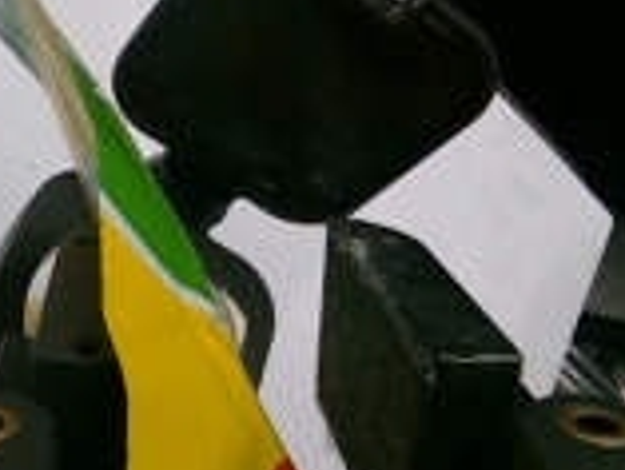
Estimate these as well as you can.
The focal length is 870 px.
Give an estimate of the distance between the spot at pixel (392, 153) and the spot at pixel (423, 280). [millimeters]
Answer:
About 124 millimeters apart.
I want to know how far the spot at pixel (451, 117) is from the camera. [millimeters]
Answer:
Roughly 208 millimeters from the viewpoint.
Compare the depth of the spot at pixel (392, 153) and the spot at pixel (177, 376). Which is farther?
Answer:
The spot at pixel (392, 153) lies farther out.
